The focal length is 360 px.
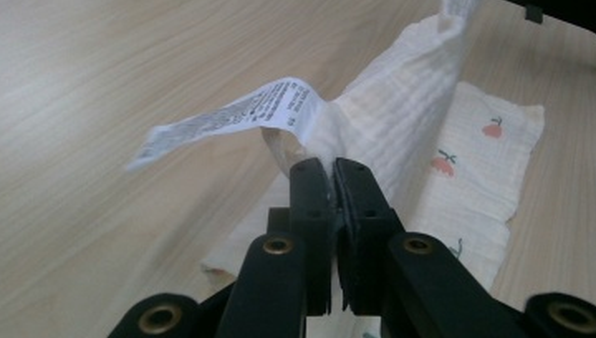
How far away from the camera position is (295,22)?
1.198 feet

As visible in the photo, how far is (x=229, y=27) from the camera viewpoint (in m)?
0.342

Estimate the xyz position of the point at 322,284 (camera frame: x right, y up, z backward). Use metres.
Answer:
(0.005, -0.025, -0.078)

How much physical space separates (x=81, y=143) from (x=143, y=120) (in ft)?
0.136

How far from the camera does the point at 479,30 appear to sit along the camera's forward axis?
414 millimetres

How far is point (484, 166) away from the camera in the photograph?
0.888 ft

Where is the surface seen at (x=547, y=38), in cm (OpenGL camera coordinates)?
(29.6, 15.5, -42.6)

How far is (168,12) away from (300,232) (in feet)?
1.104

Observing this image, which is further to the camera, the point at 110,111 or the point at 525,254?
the point at 110,111

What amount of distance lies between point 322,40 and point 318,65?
0.043 meters

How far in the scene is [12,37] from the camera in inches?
11.25

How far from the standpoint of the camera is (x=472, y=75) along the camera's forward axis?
0.350 m

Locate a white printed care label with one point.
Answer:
[230,120]

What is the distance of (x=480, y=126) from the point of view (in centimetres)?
30.0

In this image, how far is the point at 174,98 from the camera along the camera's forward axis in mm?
268

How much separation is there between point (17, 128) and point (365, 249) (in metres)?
0.253

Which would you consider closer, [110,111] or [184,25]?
[110,111]

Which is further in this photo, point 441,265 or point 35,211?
point 35,211
